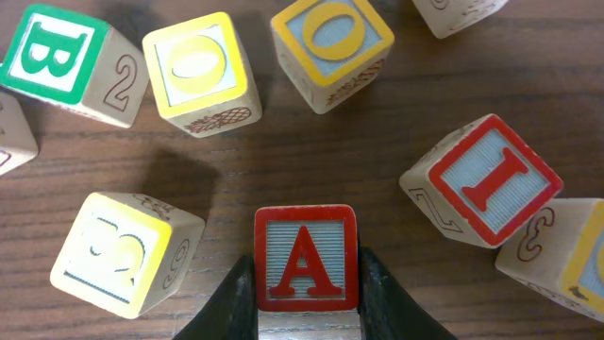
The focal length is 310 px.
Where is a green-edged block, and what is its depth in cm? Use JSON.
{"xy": [47, 69], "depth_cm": 9.9}
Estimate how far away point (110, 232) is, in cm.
9.1
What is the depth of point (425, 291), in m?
0.114
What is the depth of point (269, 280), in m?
0.088
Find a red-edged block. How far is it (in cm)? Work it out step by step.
Position in the image: (305, 234)
Edges: (305, 206), (307, 310)
Apparent size = sqrt((307 - 305)^2 + (310 - 206)^2) = 104 px
True size: about 3.0 cm
Distance = focal length * true size / apparent size = 310 * 3.0 / 104 = 8.9 cm
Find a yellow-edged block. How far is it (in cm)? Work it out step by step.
Position in the image: (200, 71)
Edges: (185, 21), (217, 132)
Apparent size = sqrt((217 - 185)^2 + (132 - 21)^2) = 116 px
True size: about 3.9 cm
Distance = focal length * true size / apparent size = 310 * 3.9 / 116 = 10.4 cm
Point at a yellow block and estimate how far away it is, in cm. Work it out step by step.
Position in the image: (195, 45)
Edges: (150, 78), (239, 51)
Apparent size = sqrt((239 - 150)^2 + (78 - 51)^2) = 93 px
True size: about 3.0 cm
Distance = focal length * true size / apparent size = 310 * 3.0 / 93 = 10.0 cm
